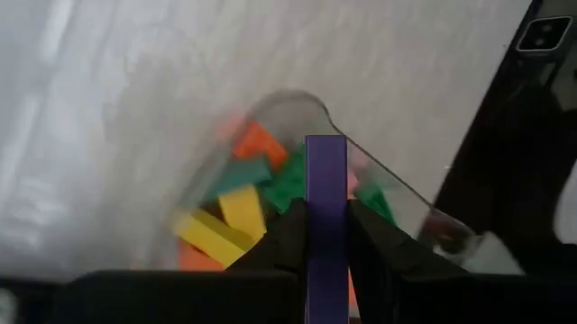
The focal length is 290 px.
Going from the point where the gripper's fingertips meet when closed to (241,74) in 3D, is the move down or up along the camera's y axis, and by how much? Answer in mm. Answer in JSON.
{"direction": "up", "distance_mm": 97}

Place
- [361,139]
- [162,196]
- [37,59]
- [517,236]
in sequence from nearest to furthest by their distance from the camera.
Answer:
[37,59] → [162,196] → [361,139] → [517,236]

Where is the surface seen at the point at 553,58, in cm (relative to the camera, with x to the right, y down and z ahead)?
(31.7, -12.8, 35.0)

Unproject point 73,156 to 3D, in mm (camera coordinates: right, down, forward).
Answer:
(-161, -6, 214)

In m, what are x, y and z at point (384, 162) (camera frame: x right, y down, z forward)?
(0.109, -0.003, 0.342)

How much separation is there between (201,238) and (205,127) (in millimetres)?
92

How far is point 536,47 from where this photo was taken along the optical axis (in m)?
0.355

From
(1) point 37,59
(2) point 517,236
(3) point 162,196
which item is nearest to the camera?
(1) point 37,59

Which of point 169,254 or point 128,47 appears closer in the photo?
point 128,47

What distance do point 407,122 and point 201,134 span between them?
0.767ft

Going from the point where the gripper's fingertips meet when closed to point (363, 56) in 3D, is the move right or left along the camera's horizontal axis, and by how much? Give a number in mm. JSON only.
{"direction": "right", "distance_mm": 64}

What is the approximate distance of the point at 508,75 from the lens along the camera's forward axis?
0.378 m

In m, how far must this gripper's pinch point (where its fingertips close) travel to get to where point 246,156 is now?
0.142

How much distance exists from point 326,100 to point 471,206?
0.380 meters

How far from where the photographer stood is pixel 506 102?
37.9cm

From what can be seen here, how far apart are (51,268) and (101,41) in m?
0.178

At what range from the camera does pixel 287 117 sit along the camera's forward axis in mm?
277

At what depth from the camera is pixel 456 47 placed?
0.344m

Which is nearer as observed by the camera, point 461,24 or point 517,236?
point 461,24

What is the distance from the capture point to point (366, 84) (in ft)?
1.000

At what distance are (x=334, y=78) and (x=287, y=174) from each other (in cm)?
11.6

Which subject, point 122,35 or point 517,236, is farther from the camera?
point 517,236

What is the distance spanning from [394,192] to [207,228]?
0.768 ft

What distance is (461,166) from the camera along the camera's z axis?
404 millimetres

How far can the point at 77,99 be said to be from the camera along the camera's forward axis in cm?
20.6

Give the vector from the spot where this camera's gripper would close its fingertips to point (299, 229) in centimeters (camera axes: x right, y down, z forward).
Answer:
(-0.8, -0.2, -3.0)

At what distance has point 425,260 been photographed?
0.062m
